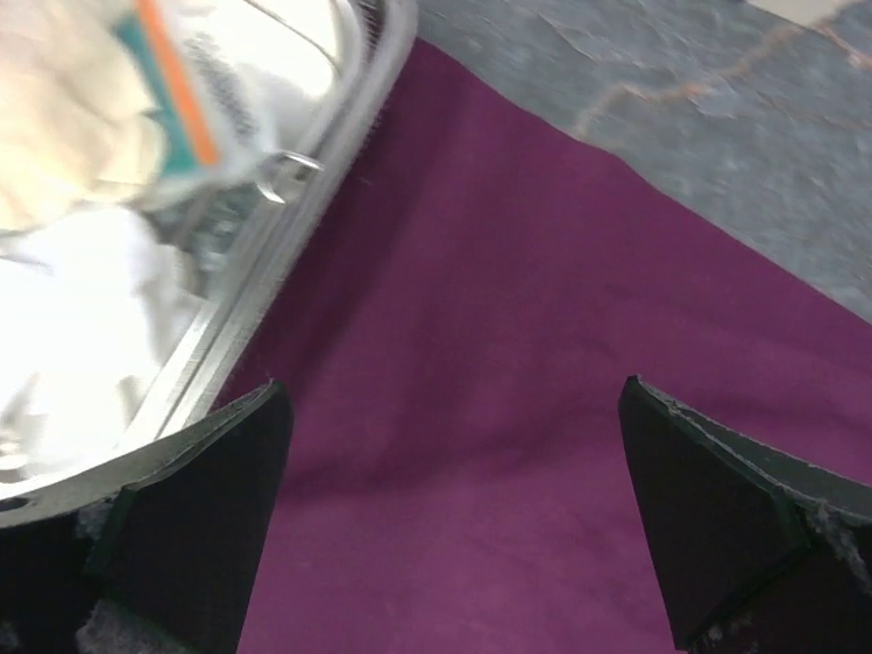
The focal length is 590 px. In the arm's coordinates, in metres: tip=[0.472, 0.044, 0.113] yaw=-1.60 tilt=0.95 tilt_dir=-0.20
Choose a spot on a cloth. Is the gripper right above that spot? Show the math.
Cloth: pixel (508, 279)
Where the gripper would land: (403, 379)
Offset right in the picture ≈ 0.046 m
Offset up in the picture ≈ 0.041 m
Picture right, in the arm's axes = (cos(yaw), sin(yaw)) = (cos(-1.60), sin(-1.60)) = (-0.029, -1.000)
Picture up, in the arm's axes = (-sin(yaw), cos(yaw)) = (1.000, -0.029)
Move = offset right × picture right + offset up × picture up = 0.046 × (-0.029, -1.000) + 0.041 × (1.000, -0.029) = (0.040, -0.047) m
Goal = tip + move = (0.472, 0.044) + (0.040, -0.047) = (0.512, -0.003) m
Distance to move = √(0.040² + (-0.047)²) = 0.062 m
Lined up (within 0.02 m)? 0.062 ≥ 0.02, so no
